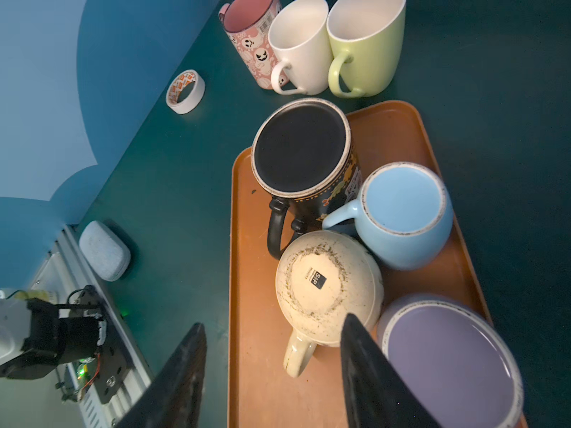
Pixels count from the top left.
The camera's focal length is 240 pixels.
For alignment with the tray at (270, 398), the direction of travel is right.
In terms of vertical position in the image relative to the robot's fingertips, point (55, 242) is further up.
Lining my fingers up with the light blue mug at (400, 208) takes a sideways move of 0.11 m right.
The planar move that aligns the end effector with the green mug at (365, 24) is 0.13 m right and 0.13 m up.
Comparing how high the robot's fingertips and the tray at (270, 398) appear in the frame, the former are higher.
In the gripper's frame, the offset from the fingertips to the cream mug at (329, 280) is 0.06 m right, 0.06 m down and 0.09 m forward.
